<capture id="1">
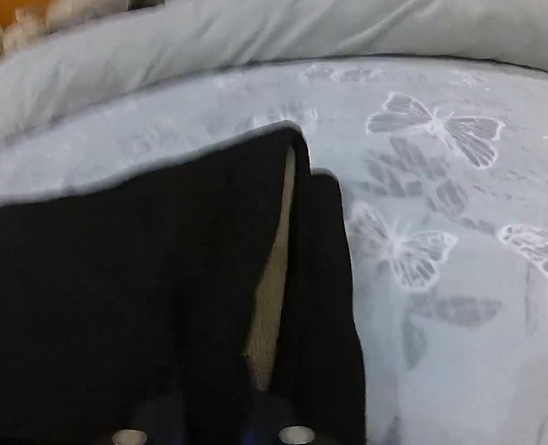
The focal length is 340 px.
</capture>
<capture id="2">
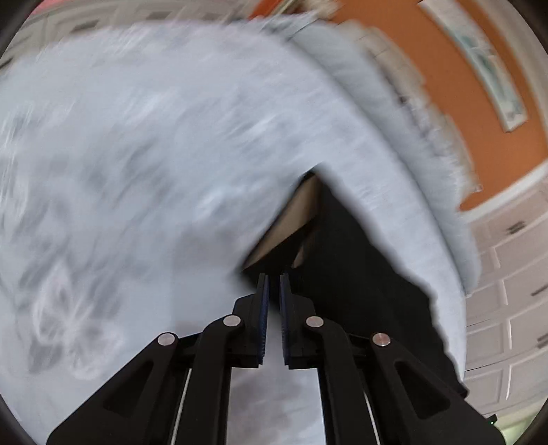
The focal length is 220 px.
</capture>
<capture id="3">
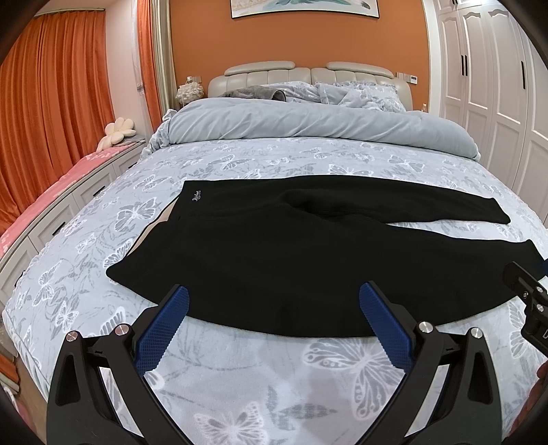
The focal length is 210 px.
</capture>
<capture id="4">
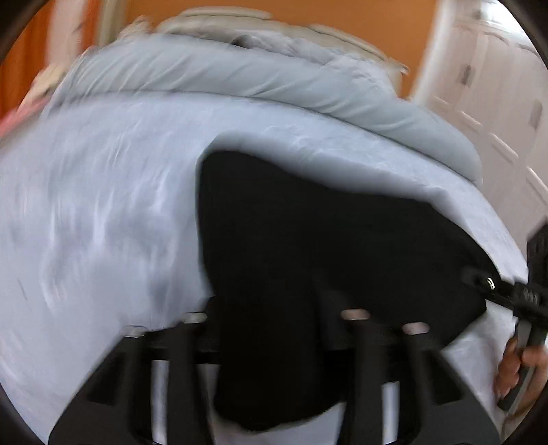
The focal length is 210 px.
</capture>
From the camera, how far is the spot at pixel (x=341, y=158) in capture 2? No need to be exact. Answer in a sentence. Along the camera's viewing axis, the spot at pixel (x=341, y=158) in capture 2 is 0.37 metres out.
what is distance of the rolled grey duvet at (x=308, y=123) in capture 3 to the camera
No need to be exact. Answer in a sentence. The camera depth at the rolled grey duvet at (x=308, y=123) in capture 3 is 0.85 metres.
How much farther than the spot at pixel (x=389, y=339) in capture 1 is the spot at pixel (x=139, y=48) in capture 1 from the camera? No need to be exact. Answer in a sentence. From the viewpoint, the spot at pixel (x=139, y=48) in capture 1 is farther than the spot at pixel (x=389, y=339) in capture 1 by approximately 0.39 metres.
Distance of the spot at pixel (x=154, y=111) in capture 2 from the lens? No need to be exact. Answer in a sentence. In camera coordinates, the spot at pixel (x=154, y=111) in capture 2 has a depth of 0.17 metres.
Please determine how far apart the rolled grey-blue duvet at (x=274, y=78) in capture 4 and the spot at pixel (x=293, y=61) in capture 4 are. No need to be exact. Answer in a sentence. Going straight from the rolled grey-blue duvet at (x=274, y=78) in capture 4 to the spot at pixel (x=293, y=61) in capture 4 covers 0.11 metres.
